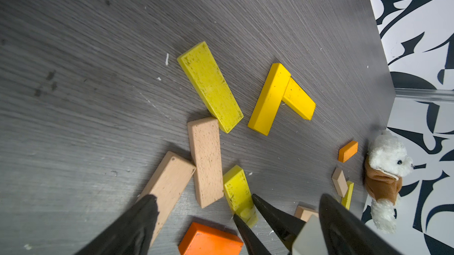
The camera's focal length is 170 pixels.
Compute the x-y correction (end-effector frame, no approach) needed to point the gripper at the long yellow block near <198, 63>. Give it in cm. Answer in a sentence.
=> Shift 3.2 cm left and 5.4 cm up.
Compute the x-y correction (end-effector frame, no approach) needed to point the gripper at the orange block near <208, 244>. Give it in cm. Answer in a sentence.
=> Shift 2.9 cm left and 12.7 cm down.
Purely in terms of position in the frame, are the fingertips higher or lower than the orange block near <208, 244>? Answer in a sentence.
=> The fingertips are higher in the frame.
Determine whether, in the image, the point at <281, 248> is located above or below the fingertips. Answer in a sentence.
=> The point at <281, 248> appears below the fingertips in the image.
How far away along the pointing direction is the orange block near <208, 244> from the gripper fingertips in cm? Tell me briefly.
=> Approximately 4.4 cm.
